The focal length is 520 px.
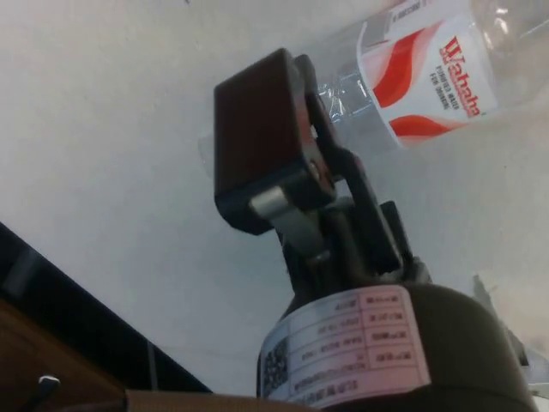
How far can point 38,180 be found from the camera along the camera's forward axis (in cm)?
41.8

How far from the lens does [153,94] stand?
33.8 cm

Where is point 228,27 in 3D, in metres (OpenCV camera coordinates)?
(-0.027, -0.106, 0.295)

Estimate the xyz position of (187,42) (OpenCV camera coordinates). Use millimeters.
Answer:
(-52, -101, 305)

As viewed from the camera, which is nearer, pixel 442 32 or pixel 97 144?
pixel 442 32

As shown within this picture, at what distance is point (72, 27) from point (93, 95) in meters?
0.048

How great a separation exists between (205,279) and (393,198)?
0.203 meters

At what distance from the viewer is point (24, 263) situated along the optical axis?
0.597 m

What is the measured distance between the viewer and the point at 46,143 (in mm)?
386

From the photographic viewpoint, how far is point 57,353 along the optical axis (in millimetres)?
748

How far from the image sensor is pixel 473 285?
0.438m

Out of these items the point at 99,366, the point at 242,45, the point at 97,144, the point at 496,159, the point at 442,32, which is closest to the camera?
the point at 442,32

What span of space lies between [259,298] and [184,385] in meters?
0.255

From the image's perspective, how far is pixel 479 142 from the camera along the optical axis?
0.330 m

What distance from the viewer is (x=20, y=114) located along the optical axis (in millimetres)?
367

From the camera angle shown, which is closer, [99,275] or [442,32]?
[442,32]

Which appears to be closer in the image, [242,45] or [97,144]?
[242,45]

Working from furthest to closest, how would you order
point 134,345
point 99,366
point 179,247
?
point 99,366, point 134,345, point 179,247

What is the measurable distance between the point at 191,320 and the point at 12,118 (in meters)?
0.275

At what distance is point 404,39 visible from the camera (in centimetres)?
23.1

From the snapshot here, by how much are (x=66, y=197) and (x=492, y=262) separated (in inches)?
13.62

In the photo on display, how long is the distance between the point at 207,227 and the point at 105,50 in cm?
16.6

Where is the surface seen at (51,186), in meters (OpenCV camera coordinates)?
(-0.180, -0.023, 0.421)
